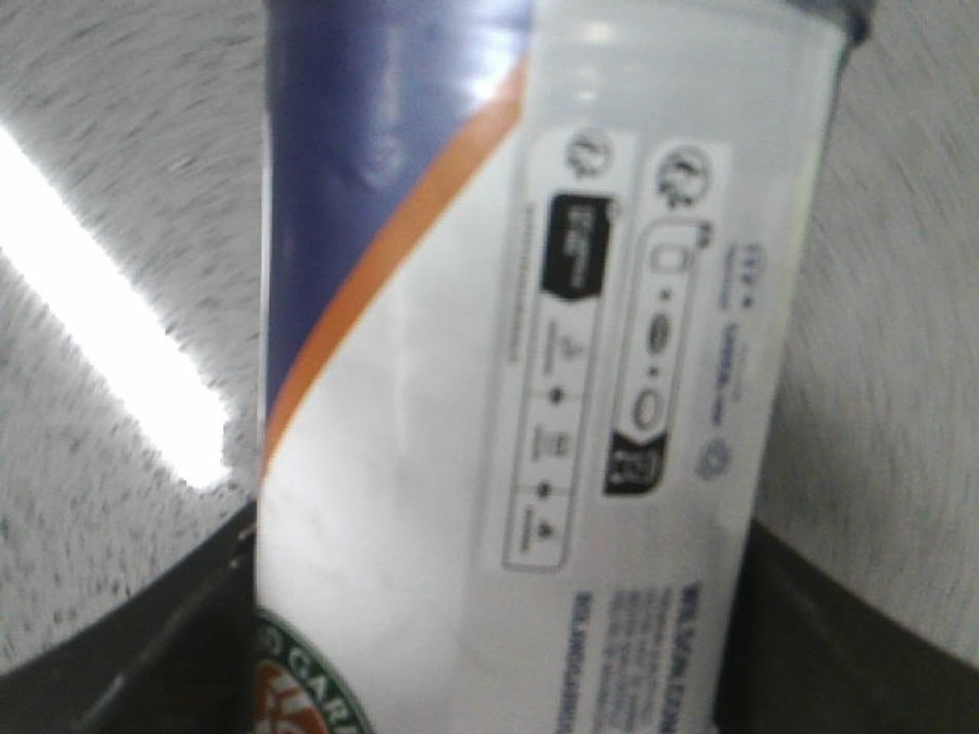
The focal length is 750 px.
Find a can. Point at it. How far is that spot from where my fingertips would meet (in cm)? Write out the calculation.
Where the fingertips would meet: at (503, 556), depth ≈ 11.7 cm
Can: at (539, 202), depth ≈ 7.1 cm
Forward = object depth − fingertip depth = 7.1 − 11.7 = -4.6 cm
Right of the fingertips ≈ 0.2 cm
Down from the fingertips ≈ -4.6 cm
Distance = √(forward² + right² + down²) = √((-4.6)² + 0.2² + (-4.6)²) = 6.5 cm
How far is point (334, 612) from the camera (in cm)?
8.1
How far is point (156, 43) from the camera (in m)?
0.20
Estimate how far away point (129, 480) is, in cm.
20.2
